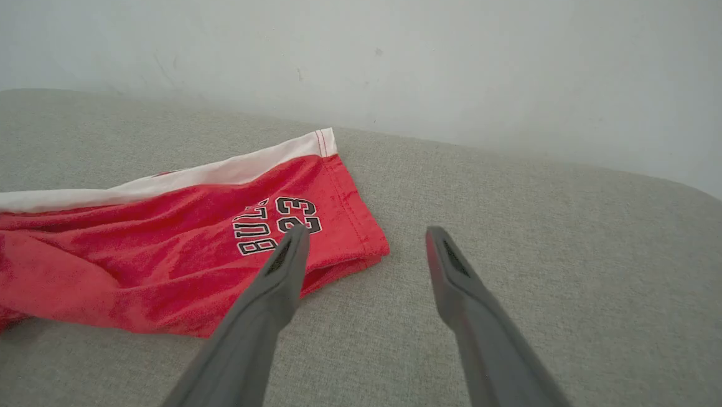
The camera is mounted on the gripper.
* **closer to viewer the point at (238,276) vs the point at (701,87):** the point at (238,276)
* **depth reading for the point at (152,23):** 0.473 m
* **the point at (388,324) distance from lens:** 0.181 m
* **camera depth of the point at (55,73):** 0.571 m
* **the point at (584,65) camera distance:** 0.378 m
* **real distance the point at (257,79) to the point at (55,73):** 0.414 m
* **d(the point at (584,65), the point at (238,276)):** 0.455 m
